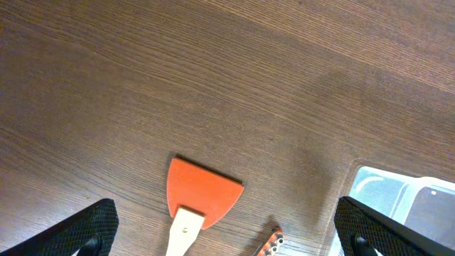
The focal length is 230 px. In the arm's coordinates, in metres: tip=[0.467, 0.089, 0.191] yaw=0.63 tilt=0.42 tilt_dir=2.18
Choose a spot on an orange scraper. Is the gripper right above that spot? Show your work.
Orange scraper: at (204, 194)
Spot straight below the gripper: (226, 149)
Gap right in the picture ≈ -0.028 m
Gap up in the picture ≈ -0.057 m
Picture right, in the arm's axes = (cos(yaw), sin(yaw)) = (cos(0.63), sin(0.63)) = (0.808, 0.589)
Picture up, in the arm's axes = (-sin(yaw), cos(yaw)) = (-0.589, 0.808)
Move = gap right * picture right + gap up * picture up = -0.028 * (0.808, 0.589) + (-0.057) * (-0.589, 0.808) = (0.011, -0.063) m
Goal = tip + move = (0.467, 0.089) + (0.011, -0.063) = (0.478, 0.026) m
Length of the move = sqrt(0.011^2 + (-0.063)^2) = 0.064 m
Lined up (within 0.02 m)? 0.064 >= 0.02, so no
